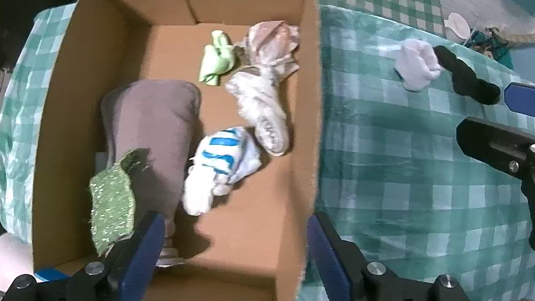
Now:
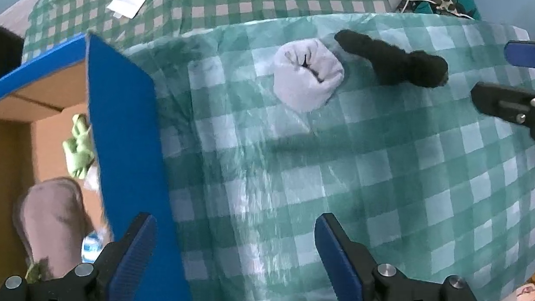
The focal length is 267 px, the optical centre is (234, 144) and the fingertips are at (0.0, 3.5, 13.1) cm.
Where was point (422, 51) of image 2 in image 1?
[484, 80]
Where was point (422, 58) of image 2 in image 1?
[485, 83]
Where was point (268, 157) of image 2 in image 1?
[378, 115]
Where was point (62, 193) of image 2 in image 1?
[183, 93]
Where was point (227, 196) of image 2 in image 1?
[344, 135]
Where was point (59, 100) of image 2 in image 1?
[204, 12]
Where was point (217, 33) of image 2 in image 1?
[355, 15]
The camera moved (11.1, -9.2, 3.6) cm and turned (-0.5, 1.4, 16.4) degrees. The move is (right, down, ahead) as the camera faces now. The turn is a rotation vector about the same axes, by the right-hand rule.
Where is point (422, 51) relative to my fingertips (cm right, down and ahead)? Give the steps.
Same point in image 1: (484, 80)
Lens distortion: too large to triangulate
Depth ≈ 21.4 cm
Right of the camera ≈ 19.6 cm
Down from the camera ≈ -9.6 cm
Offset = (right, down, depth) − fingertips = (19.6, -9.6, 21.4) − (0.0, 3.5, 13.1) = (19.6, -13.1, 8.3) cm
Is that point where the fingertips would close? no
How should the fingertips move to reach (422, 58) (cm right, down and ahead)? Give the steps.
Same point in image 1: (485, 83)
Lens distortion: too large to triangulate
Depth ≈ 19.7 cm
Right of the camera ≈ 17.9 cm
Down from the camera ≈ -8.2 cm
Offset = (right, down, depth) − fingertips = (17.9, -8.2, 19.7) − (0.0, 3.5, 13.1) = (17.9, -11.7, 6.6) cm
Is that point where the fingertips would close? no
